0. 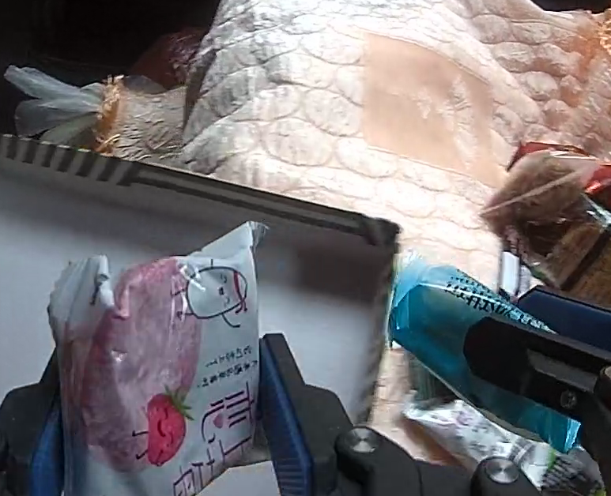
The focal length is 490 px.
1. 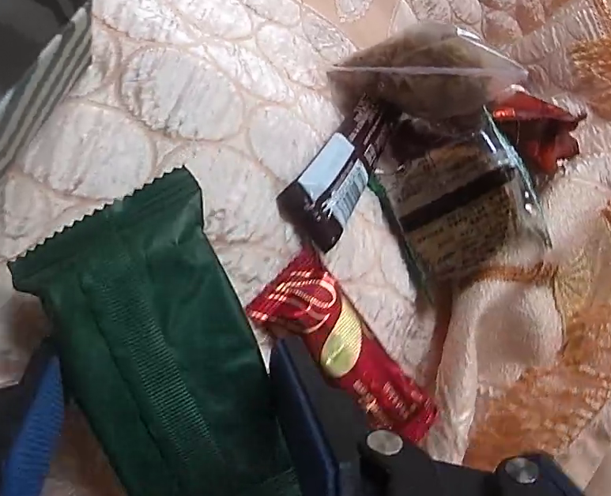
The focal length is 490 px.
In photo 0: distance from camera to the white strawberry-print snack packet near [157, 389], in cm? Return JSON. {"result_cm": 8}
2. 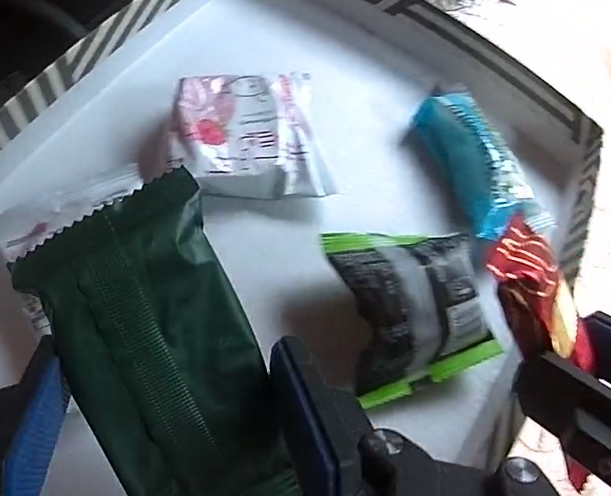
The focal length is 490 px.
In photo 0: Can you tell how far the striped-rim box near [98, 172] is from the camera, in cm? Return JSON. {"result_cm": 22}
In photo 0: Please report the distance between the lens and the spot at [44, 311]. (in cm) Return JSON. {"result_cm": 20}
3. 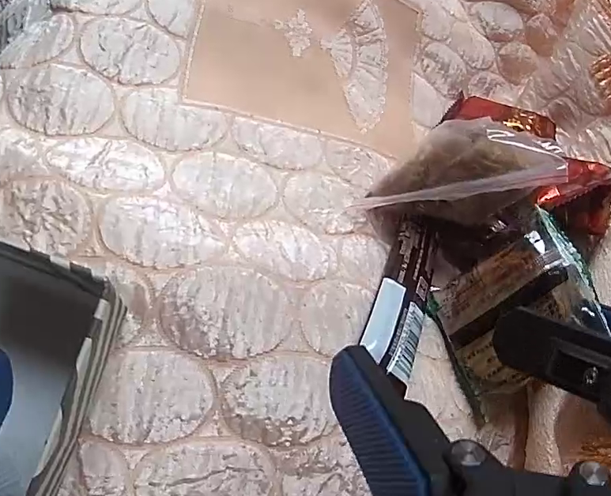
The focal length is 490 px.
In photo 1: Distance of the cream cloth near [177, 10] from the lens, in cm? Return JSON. {"result_cm": 16}
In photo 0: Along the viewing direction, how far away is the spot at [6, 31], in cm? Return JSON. {"result_cm": 32}
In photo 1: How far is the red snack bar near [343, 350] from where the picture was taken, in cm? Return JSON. {"result_cm": 16}
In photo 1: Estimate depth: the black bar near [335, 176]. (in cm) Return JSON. {"result_cm": 18}
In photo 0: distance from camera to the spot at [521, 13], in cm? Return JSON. {"result_cm": 41}
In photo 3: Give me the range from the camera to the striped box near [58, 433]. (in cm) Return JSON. {"result_cm": 10}
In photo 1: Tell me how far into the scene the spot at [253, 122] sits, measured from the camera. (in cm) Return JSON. {"result_cm": 17}
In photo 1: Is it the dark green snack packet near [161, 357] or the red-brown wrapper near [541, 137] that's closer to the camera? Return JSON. {"result": "dark green snack packet"}
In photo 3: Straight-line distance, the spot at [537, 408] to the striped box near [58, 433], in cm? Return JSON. {"result_cm": 18}
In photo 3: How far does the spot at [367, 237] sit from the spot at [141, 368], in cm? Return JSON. {"result_cm": 11}
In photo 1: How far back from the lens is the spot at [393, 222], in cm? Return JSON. {"result_cm": 20}
